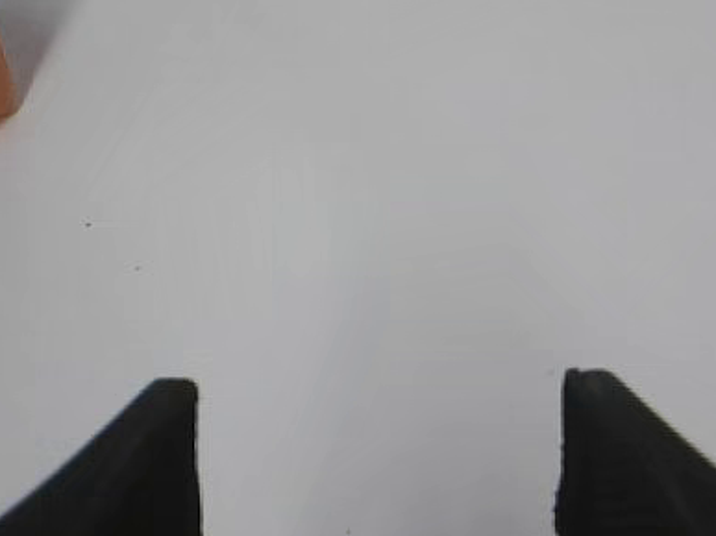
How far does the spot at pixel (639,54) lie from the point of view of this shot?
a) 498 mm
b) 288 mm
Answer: a)
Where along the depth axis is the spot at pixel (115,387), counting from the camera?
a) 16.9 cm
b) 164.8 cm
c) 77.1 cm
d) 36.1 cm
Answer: d)
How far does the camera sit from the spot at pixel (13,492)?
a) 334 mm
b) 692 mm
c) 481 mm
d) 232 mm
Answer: a)
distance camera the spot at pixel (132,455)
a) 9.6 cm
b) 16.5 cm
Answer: a)
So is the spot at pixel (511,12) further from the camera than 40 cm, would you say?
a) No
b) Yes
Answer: b)
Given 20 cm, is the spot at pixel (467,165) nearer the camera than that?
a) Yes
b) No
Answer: b)
